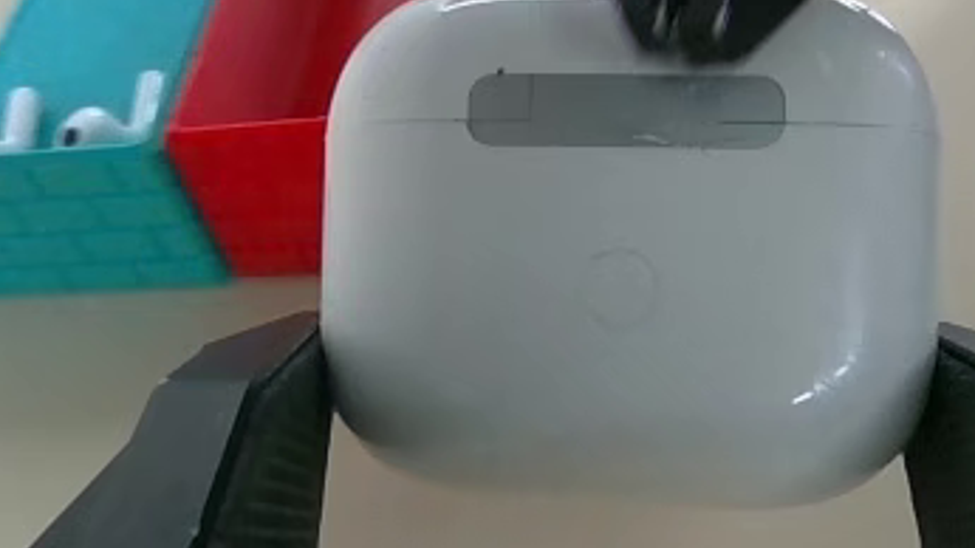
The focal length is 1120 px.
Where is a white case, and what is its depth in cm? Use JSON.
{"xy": [614, 283], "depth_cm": 9.0}
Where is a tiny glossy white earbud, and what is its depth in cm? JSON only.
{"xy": [24, 105], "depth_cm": 25.1}
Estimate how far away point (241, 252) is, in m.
0.209
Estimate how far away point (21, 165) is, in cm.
19.9
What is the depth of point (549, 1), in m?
0.093
